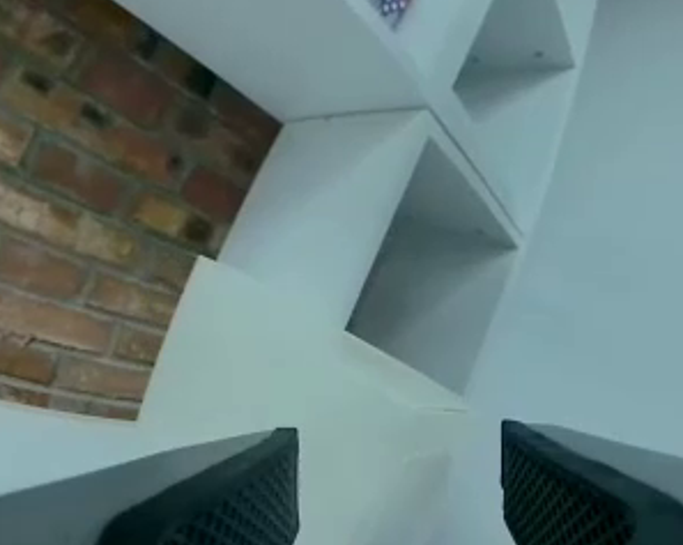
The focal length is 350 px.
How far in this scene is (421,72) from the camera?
0.232 metres

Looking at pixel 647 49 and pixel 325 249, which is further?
pixel 647 49

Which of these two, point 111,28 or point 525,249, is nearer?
point 111,28

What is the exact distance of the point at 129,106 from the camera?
1.176 ft

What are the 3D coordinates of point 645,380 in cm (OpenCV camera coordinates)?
(43.4, 16.5, 38.5)

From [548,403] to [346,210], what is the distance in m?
0.436

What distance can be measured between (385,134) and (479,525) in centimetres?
51.0

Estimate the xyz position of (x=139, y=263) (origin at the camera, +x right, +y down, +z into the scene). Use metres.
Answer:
(-0.256, -0.010, 0.418)

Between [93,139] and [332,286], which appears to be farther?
[93,139]

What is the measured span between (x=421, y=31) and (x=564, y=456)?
0.327 metres

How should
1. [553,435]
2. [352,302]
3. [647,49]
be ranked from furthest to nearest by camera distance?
[647,49] → [352,302] → [553,435]

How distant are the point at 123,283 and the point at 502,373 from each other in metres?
0.556

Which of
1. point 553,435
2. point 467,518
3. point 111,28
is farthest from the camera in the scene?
point 467,518

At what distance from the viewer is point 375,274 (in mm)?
579

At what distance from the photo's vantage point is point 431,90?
244 millimetres

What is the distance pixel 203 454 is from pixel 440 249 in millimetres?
477

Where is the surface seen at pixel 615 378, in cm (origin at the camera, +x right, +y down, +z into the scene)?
(39.9, 16.3, 41.4)

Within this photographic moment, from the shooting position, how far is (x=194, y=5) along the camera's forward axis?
233mm

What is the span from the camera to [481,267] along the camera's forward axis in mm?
457

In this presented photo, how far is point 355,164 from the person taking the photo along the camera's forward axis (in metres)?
0.287

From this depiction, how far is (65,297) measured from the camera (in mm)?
369

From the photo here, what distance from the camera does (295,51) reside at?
252 mm

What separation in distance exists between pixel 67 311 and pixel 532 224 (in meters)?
0.613
